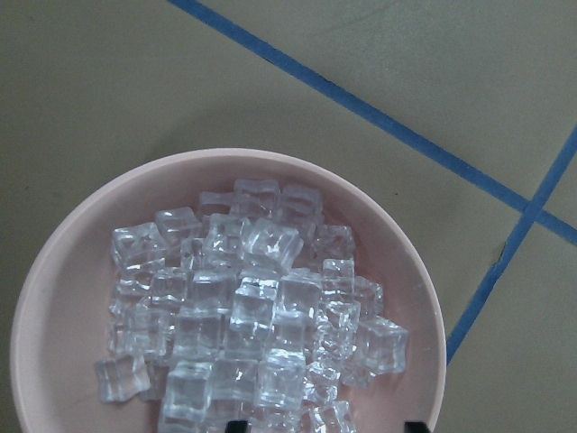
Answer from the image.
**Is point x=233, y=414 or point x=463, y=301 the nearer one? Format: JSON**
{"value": "point x=233, y=414"}

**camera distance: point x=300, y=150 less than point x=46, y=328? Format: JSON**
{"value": false}

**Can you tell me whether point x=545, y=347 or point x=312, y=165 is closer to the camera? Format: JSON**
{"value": "point x=312, y=165"}

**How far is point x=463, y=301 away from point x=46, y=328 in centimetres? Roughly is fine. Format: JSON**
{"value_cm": 26}

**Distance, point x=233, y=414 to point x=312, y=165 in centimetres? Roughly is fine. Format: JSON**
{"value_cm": 15}

